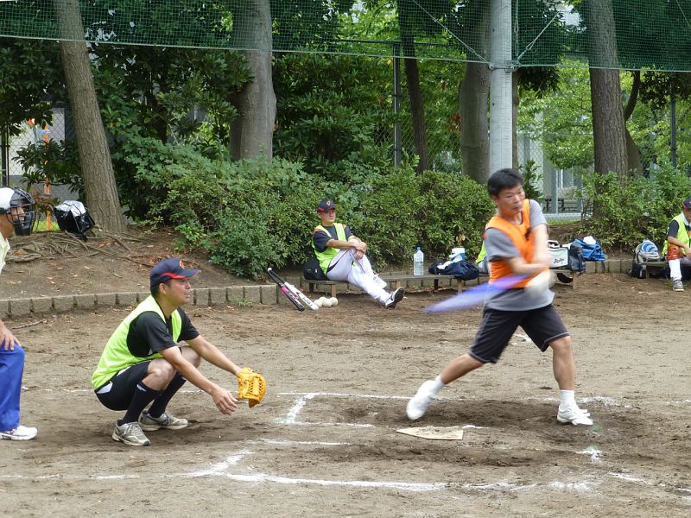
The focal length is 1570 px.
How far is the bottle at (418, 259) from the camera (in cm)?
1730.0
